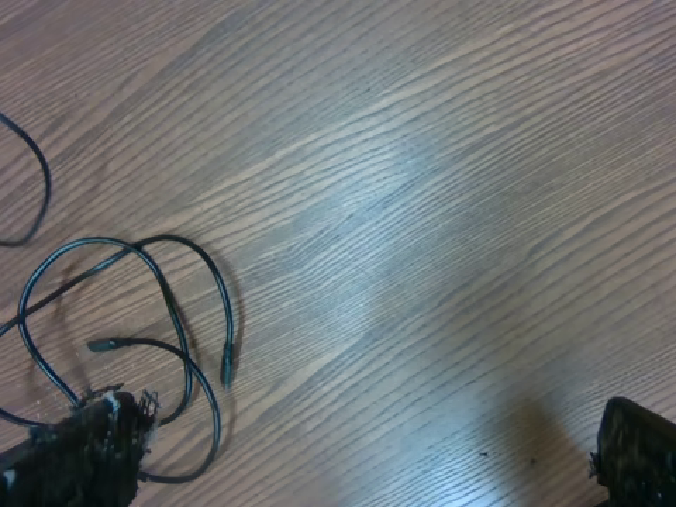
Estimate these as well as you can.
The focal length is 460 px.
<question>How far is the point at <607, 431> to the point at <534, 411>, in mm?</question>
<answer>approximately 291 mm</answer>
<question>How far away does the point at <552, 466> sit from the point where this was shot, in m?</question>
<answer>approximately 0.346 m</answer>
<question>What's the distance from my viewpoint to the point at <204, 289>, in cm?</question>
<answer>approximately 38.7 cm</answer>
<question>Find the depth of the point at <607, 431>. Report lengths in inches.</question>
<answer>approximately 3.5 in</answer>
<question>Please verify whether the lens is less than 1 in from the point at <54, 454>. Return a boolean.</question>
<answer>false</answer>
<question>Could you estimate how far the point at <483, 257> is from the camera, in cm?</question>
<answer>approximately 35.3 cm</answer>
